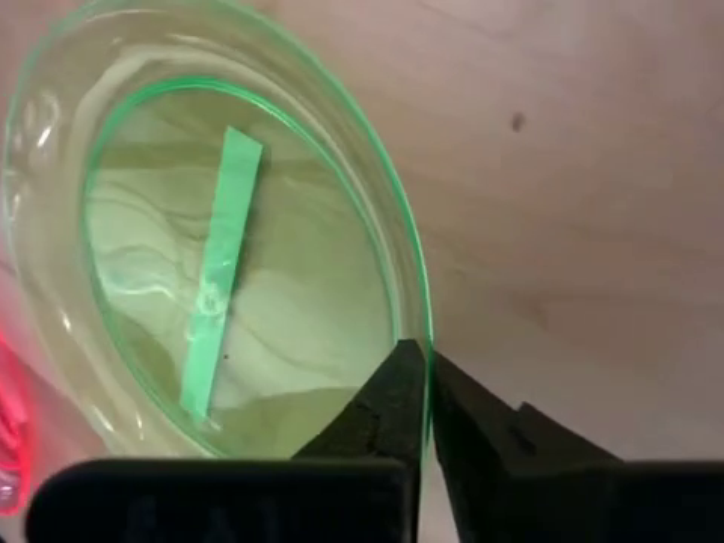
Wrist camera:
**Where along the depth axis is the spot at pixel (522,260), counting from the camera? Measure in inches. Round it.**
4

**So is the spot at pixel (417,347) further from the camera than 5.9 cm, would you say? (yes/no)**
Yes.

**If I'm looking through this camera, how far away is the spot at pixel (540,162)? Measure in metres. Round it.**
0.09

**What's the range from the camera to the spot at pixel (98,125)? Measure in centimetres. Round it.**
15

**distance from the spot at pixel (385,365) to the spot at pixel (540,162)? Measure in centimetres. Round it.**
5

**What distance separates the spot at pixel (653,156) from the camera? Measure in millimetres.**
82

